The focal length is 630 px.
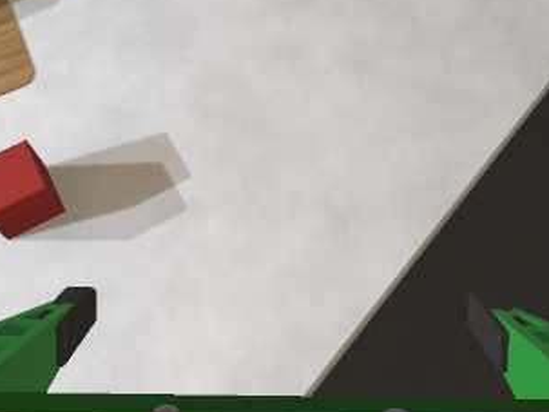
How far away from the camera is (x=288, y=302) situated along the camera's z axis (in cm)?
39.0

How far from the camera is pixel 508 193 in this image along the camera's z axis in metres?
1.380

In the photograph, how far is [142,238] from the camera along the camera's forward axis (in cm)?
40.8

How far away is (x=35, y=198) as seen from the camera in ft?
1.260

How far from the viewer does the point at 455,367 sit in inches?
49.03

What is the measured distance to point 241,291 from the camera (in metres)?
0.393

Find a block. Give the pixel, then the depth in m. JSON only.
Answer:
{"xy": [15, 189], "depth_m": 0.380}

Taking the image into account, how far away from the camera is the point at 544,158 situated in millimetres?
1411
